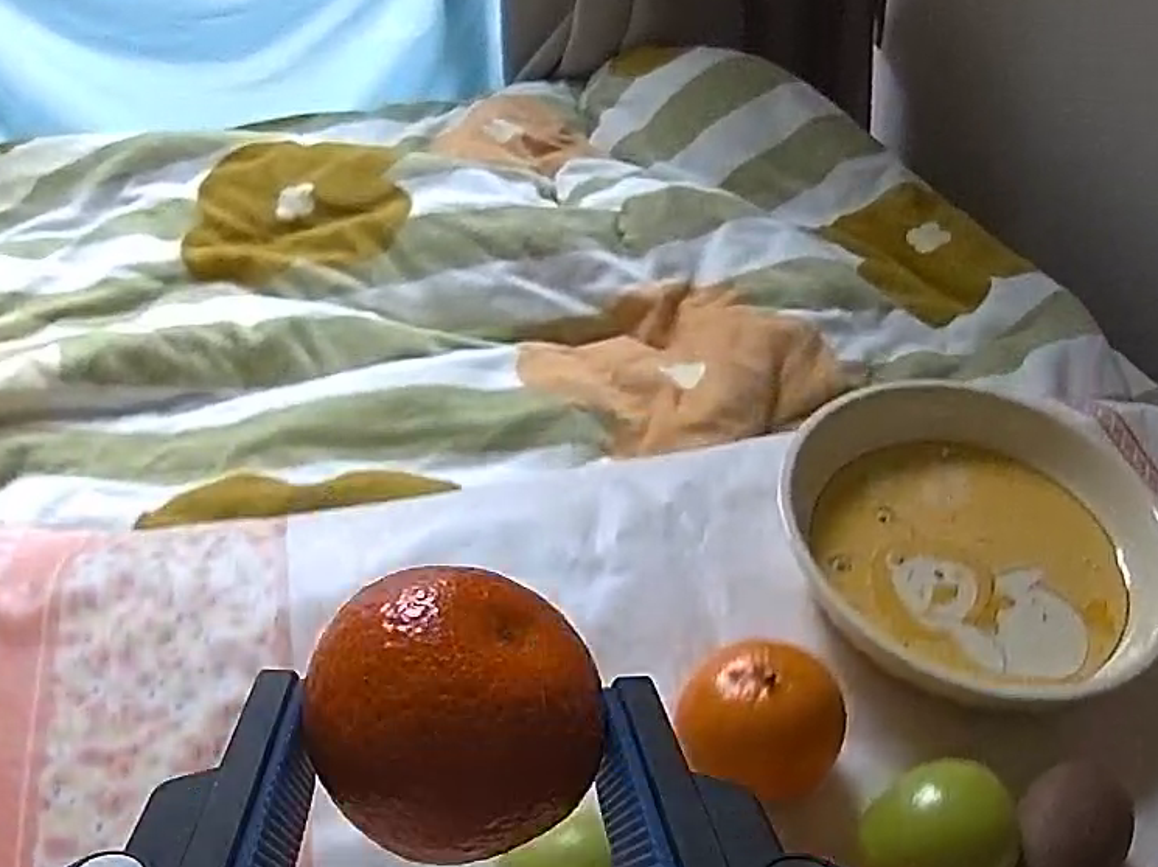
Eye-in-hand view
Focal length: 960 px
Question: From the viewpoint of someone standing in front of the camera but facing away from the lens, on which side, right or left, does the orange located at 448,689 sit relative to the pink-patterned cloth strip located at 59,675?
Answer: right

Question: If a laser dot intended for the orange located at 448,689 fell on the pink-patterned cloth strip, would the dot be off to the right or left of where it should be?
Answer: left

